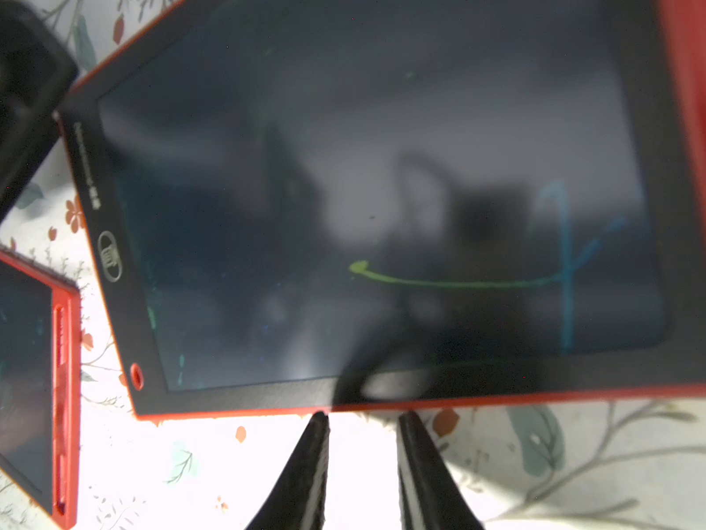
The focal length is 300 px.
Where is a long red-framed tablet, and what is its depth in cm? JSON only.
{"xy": [17, 304], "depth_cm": 16.6}
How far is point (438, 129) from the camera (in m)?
0.08
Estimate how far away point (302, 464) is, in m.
0.07
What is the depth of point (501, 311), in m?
0.08
